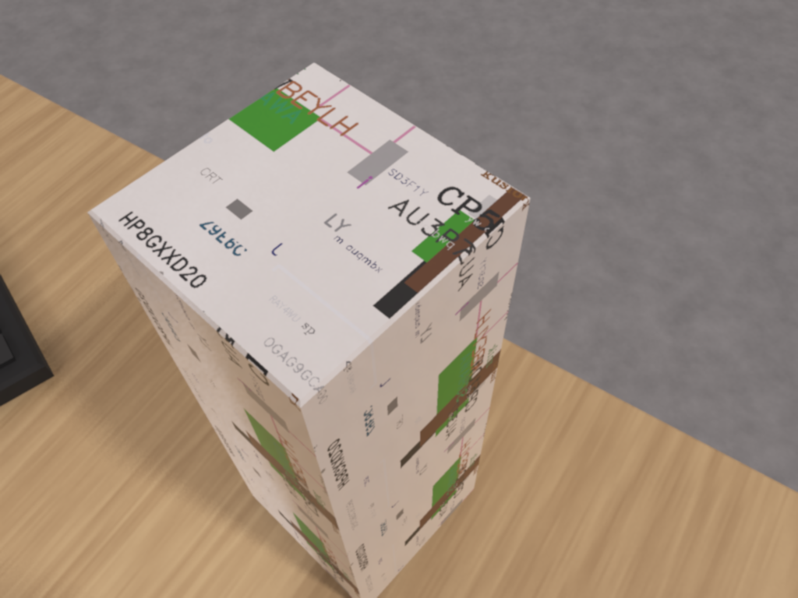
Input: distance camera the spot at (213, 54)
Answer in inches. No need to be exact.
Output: 74 in
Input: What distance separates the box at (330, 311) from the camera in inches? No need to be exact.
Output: 5 in
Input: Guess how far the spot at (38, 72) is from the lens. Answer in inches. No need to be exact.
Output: 73 in
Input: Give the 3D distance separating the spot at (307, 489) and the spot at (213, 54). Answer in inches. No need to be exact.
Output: 74 in
